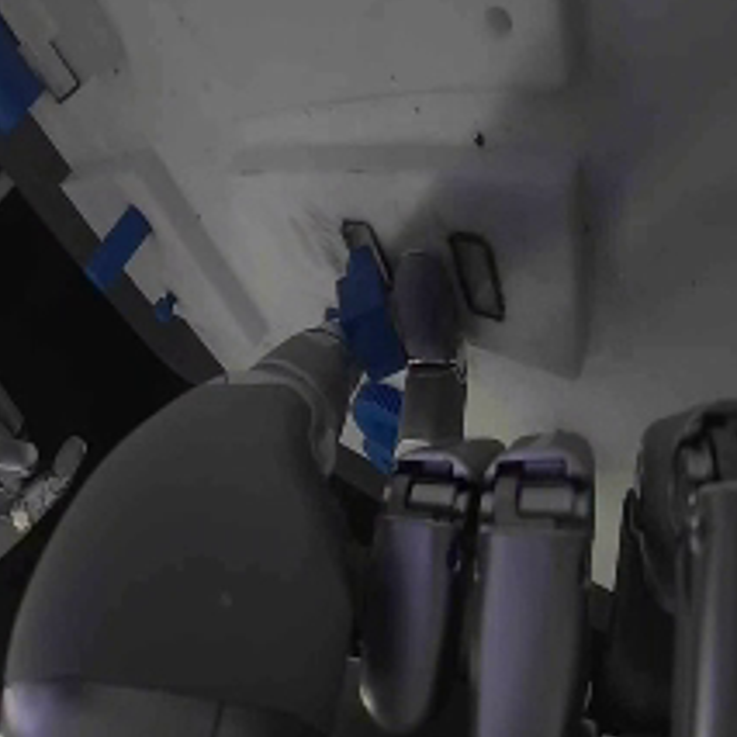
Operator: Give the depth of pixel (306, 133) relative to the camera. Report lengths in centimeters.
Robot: Roughly 12.3 cm.
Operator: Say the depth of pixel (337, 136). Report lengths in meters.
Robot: I'd say 0.118 m.
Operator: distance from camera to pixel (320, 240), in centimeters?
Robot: 14.2 cm, roughly.
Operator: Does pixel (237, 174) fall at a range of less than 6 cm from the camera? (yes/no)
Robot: no
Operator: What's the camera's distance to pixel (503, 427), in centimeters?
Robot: It's roughly 16.7 cm from the lens.
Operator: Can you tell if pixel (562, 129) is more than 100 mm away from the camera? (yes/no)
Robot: no
